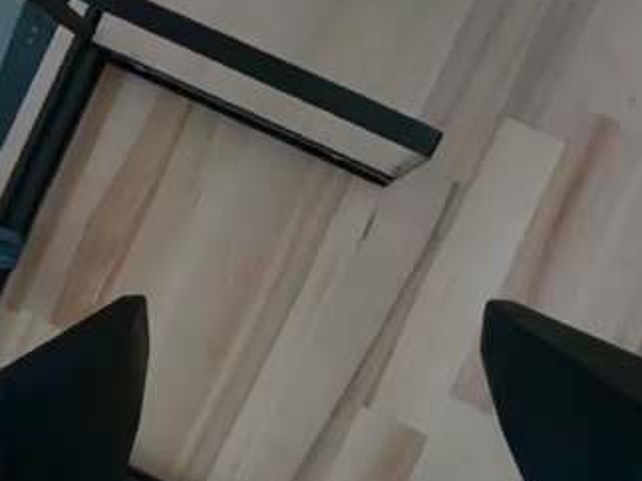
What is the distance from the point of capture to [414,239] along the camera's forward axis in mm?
416

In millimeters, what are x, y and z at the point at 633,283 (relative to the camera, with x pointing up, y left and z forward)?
(-26, -194, 416)

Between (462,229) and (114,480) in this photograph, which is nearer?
(114,480)

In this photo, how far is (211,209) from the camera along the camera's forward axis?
1.365 ft

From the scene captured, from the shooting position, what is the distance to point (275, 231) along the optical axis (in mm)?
416

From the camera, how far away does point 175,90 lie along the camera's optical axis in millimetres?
409

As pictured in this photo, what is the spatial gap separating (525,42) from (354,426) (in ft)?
0.878

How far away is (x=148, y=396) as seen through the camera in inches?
16.42

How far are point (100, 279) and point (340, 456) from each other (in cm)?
19.4

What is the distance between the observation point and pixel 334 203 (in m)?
0.416

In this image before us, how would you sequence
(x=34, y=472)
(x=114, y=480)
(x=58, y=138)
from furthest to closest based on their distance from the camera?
(x=58, y=138) > (x=114, y=480) > (x=34, y=472)

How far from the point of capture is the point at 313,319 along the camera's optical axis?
41.7 cm

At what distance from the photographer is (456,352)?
0.417 metres

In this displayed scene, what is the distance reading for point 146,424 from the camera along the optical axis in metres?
0.417

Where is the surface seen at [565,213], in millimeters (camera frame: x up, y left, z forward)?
(17, -153, 416)

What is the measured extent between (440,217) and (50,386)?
0.365m

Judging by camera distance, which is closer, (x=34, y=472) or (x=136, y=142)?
(x=34, y=472)

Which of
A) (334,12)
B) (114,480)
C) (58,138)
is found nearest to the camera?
(114,480)

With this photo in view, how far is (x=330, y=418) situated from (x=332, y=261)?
0.330 feet

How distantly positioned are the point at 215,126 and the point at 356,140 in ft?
0.334

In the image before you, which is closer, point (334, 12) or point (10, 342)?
point (334, 12)

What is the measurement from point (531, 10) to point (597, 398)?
38.5cm

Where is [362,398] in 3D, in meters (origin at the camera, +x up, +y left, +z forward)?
(-0.101, -0.026, 0.417)
